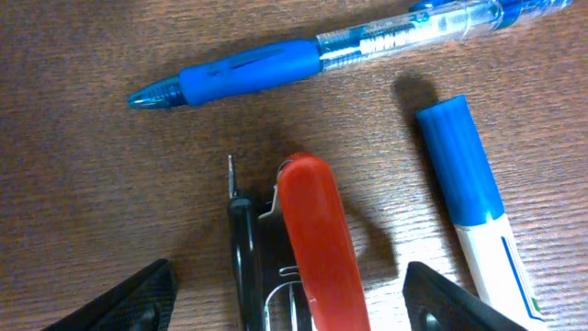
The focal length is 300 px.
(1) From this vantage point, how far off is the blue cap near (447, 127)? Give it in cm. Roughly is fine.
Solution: About 9 centimetres.
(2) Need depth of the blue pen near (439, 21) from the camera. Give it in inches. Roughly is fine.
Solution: Looks like 3 inches.
